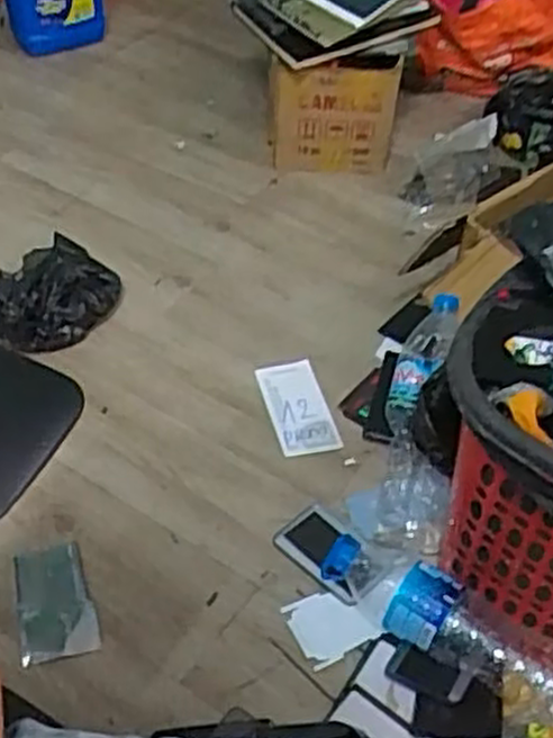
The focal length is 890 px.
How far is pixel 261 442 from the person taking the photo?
1182 mm

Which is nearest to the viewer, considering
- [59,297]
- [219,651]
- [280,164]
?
[219,651]

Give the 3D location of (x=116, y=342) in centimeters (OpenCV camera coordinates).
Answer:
(-23.5, -3.8, 130.4)

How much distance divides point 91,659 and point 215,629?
0.14m

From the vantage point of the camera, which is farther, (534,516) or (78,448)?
(78,448)

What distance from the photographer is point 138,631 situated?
0.98 metres

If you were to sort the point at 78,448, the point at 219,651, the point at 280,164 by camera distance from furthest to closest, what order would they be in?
the point at 280,164
the point at 78,448
the point at 219,651

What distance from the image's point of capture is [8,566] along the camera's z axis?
1.08m

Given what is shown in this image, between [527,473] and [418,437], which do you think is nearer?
[527,473]

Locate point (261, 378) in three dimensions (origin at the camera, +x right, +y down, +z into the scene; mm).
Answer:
(-22, 15, 1250)

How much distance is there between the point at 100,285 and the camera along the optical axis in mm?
1321

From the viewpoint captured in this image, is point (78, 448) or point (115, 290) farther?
point (115, 290)

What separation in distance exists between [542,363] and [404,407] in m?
0.32

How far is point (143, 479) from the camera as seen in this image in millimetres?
1135

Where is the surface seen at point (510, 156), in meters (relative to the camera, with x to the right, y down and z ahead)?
(0.399, -0.358, 1.585)

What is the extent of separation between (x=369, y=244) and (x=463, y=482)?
22.55 inches

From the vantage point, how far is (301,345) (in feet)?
4.28

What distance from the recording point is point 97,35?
182.1cm

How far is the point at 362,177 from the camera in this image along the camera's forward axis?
1.58 meters

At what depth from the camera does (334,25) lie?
1.46m

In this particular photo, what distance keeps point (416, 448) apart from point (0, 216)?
2.675 feet

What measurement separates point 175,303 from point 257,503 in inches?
14.71

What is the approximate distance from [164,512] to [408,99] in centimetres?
95.5
